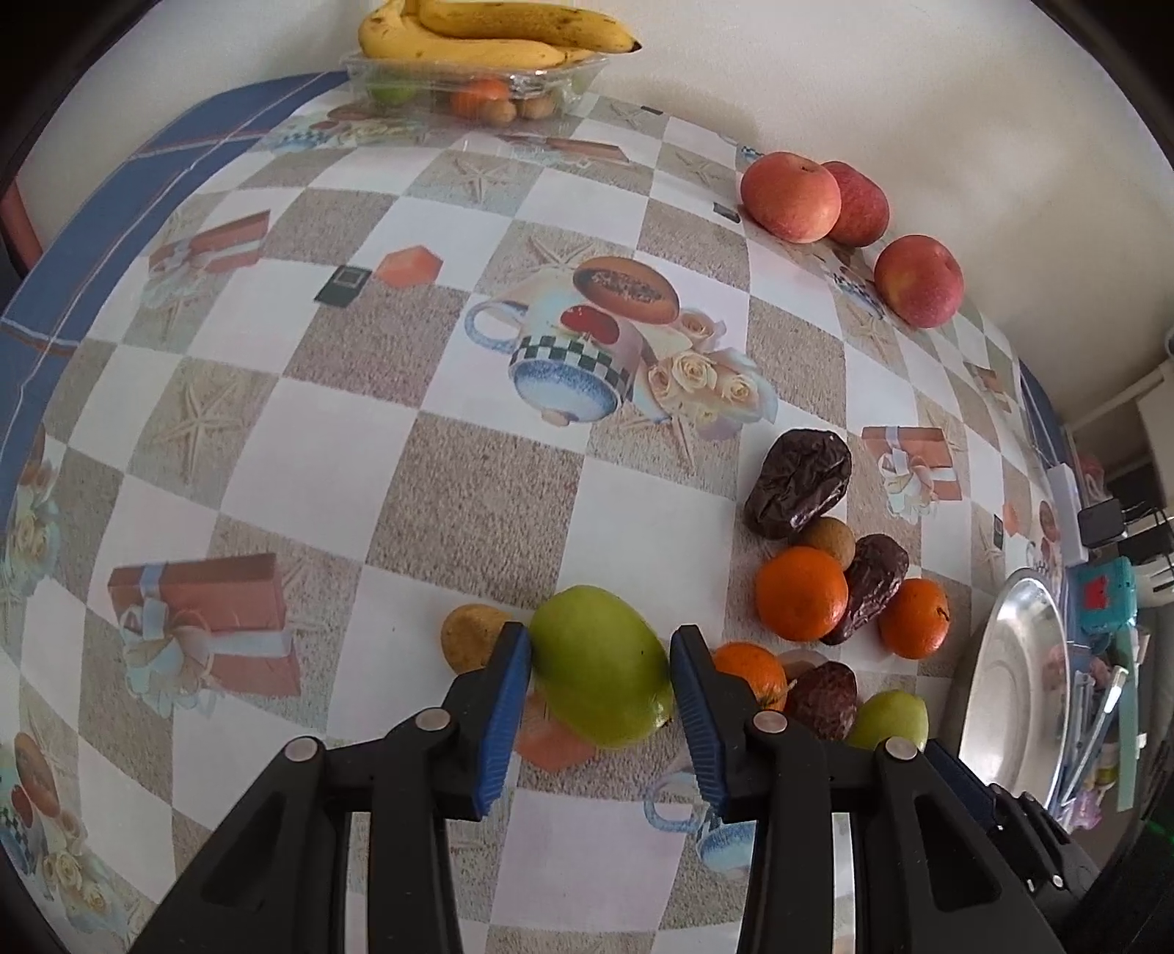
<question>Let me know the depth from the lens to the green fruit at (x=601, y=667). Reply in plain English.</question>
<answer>I'd say 11.6 cm.</answer>
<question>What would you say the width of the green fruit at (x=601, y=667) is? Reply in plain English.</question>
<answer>Around 3.6 cm across.</answer>
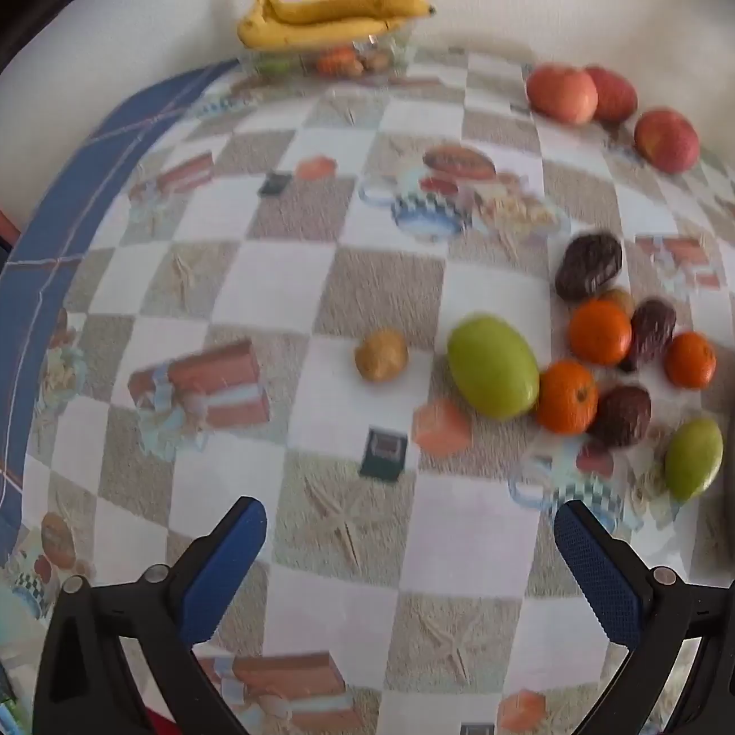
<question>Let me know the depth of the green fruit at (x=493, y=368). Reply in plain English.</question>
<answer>I'd say 14.7 cm.</answer>
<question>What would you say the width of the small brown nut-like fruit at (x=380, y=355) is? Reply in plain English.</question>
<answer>Around 2.5 cm across.</answer>
